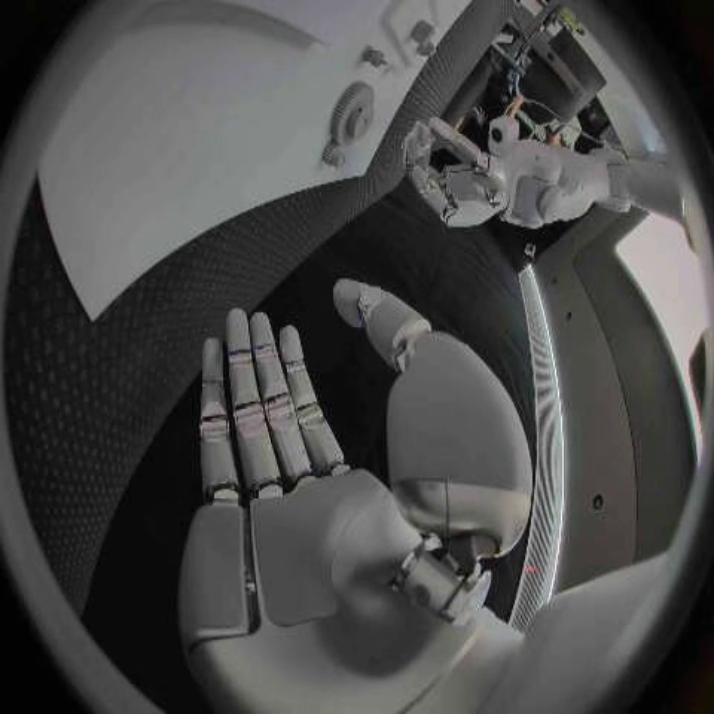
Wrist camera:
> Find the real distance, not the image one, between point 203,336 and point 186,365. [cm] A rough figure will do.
3 centimetres
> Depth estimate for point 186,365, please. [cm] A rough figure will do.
18 centimetres
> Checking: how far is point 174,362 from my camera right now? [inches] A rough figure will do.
6 inches
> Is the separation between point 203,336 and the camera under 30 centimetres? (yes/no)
yes
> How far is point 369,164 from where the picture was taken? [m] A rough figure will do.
0.30 metres
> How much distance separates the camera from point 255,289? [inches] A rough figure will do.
9 inches
